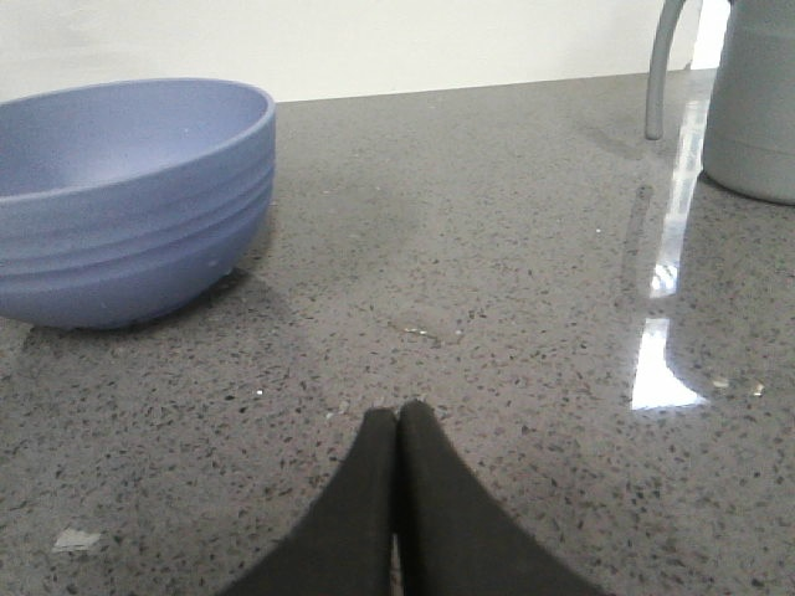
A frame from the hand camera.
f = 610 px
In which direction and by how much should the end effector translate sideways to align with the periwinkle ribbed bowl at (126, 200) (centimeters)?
left by 8.4 cm
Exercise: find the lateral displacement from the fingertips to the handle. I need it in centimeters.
right by 14.0 cm
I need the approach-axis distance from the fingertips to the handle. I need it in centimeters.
24.5 cm
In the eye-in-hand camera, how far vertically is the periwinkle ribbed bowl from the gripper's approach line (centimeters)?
up by 2.9 cm
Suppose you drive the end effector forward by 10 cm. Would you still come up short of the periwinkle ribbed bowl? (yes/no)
no
